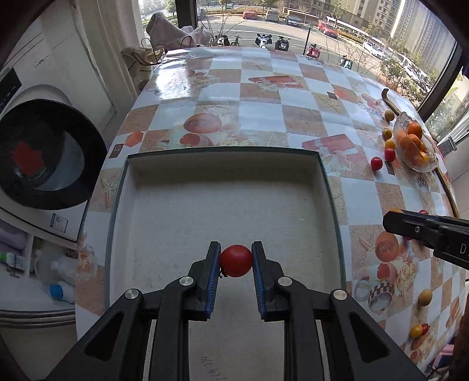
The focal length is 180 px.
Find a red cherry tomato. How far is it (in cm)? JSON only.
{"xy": [236, 257], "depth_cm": 11.0}
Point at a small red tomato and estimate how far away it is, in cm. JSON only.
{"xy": [377, 163], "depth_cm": 19.9}
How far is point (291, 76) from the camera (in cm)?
29.5
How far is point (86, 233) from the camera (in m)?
0.168
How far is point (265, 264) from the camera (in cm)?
9.4
